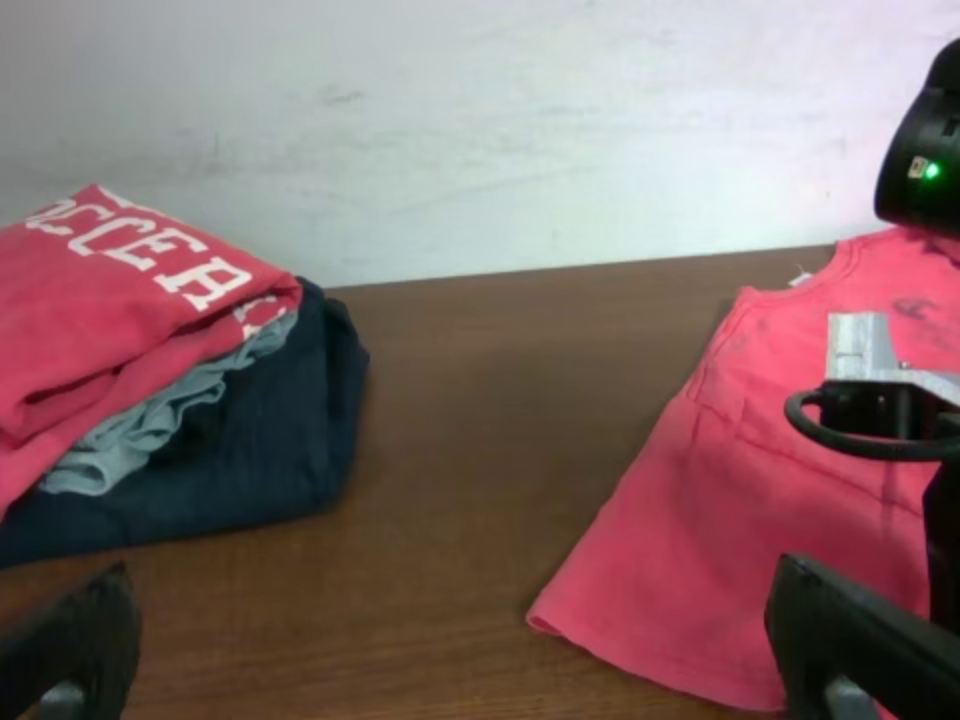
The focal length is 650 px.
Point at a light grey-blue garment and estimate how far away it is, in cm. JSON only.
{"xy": [107, 457], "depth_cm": 31.5}
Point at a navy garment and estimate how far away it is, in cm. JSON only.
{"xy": [249, 469], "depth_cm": 33.6}
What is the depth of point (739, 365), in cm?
45.0
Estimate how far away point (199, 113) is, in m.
0.541
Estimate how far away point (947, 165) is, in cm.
21.4
